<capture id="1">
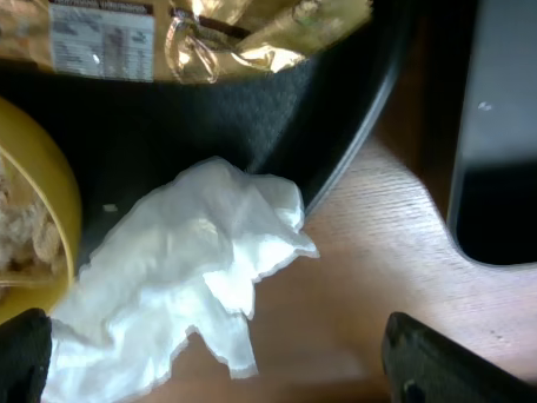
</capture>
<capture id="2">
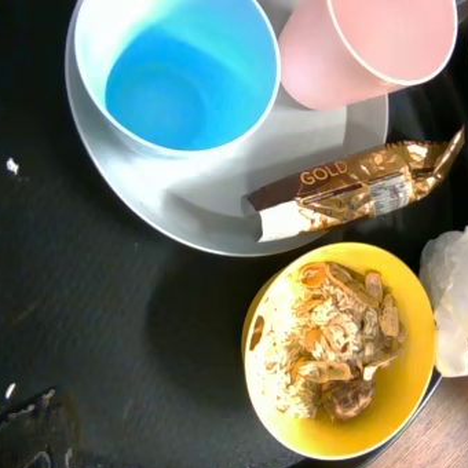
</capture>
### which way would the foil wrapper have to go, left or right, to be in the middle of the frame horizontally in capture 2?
left

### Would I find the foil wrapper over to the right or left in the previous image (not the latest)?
left

